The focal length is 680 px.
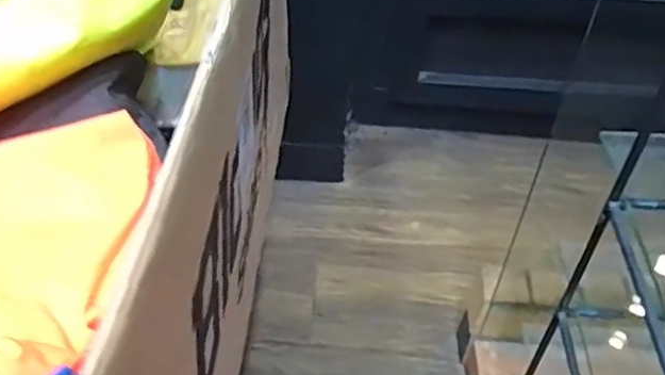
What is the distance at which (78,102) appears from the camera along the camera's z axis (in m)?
0.40

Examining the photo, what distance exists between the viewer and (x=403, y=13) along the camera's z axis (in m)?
1.38

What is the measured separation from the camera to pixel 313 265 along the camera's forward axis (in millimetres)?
1255

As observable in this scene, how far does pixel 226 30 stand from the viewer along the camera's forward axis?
415 mm

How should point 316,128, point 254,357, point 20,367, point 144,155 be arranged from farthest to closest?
1. point 316,128
2. point 254,357
3. point 144,155
4. point 20,367

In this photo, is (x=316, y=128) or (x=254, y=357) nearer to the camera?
(x=254, y=357)

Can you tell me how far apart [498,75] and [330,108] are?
1.246 ft

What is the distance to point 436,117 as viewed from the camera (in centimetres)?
151.4

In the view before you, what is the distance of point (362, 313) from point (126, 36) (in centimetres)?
88.0

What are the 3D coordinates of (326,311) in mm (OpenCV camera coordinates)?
(-13, 218, 1192)

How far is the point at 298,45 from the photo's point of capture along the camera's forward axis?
1.18 m

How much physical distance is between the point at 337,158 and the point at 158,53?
0.86 meters

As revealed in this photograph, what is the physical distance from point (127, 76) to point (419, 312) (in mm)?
913

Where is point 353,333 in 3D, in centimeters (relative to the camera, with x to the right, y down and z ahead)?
(3.5, 25.3, 117.2)

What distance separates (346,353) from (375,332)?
0.06 metres

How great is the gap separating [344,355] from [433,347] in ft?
0.50

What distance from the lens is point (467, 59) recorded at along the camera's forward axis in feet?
4.74

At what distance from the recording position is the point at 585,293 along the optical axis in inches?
41.74

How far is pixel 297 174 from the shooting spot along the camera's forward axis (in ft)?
4.52

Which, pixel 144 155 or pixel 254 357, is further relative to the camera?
pixel 254 357

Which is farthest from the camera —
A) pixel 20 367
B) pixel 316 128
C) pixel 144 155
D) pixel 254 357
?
pixel 316 128

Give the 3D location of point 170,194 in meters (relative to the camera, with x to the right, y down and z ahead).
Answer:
(-0.076, 0.003, 0.317)
